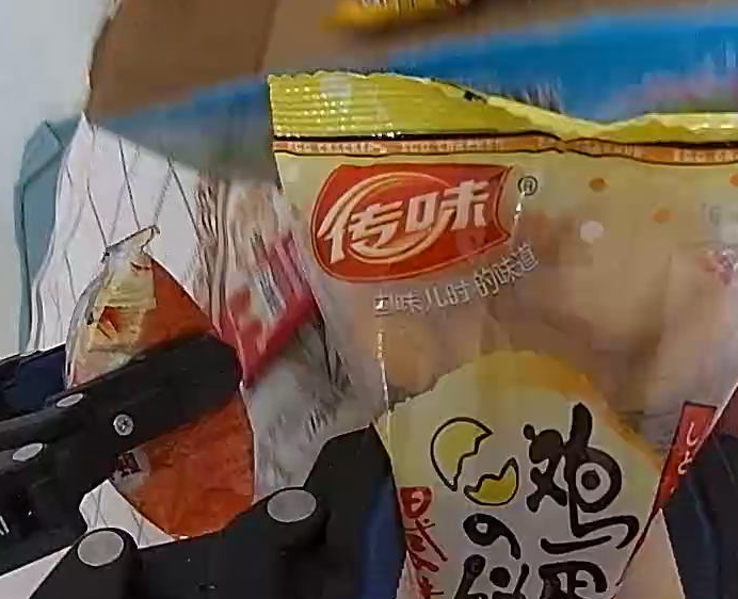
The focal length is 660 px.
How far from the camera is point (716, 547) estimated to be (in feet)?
0.231

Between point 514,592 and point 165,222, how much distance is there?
378 millimetres

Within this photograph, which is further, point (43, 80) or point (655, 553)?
point (43, 80)

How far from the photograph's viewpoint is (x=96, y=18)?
1172mm

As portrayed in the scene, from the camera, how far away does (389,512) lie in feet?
0.304

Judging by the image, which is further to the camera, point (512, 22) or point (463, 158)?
point (512, 22)

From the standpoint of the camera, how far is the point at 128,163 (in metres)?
0.468

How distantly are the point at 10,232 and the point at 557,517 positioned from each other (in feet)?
3.931

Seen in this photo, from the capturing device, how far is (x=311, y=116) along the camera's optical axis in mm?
92

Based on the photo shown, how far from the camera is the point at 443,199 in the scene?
0.286 ft

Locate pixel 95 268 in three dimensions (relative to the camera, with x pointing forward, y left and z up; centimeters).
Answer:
(48.7, 21.6, 1.8)

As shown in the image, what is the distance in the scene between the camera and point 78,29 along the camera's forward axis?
1.146 m

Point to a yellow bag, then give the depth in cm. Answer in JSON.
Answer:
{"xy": [554, 298], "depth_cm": 8.3}

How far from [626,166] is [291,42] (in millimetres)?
316

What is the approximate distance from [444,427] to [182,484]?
0.444 feet

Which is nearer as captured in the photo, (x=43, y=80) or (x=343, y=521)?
(x=343, y=521)

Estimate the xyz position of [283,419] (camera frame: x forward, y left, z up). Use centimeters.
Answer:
(34.4, 4.7, -6.3)

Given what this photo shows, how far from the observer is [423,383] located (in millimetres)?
93
